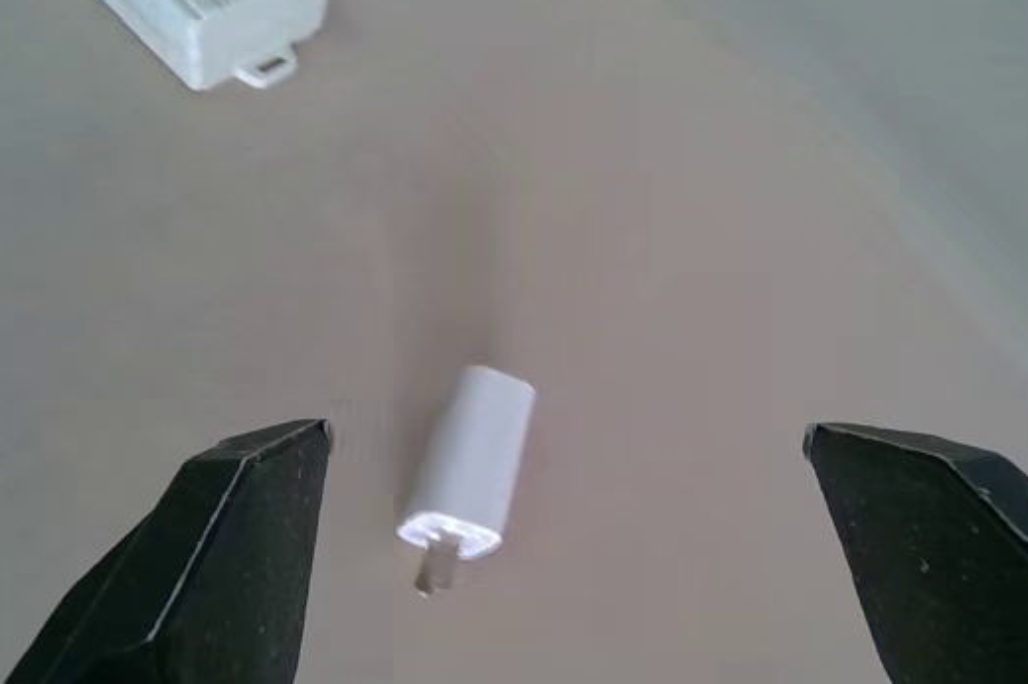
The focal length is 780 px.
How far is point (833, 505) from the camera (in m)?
0.098
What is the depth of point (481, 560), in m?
0.235
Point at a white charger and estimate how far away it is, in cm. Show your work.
Pixel: (461, 505)
Edge pixels: (428, 594), (508, 377)
Size in pixels = sqrt((508 - 428)**2 + (594 - 377)**2) = 231 px
Physical size ~ 6.8 cm
Depth = focal length * physical size / size in pixels = 780 * 6.8 / 231 = 23.0 cm
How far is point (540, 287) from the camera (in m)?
0.285
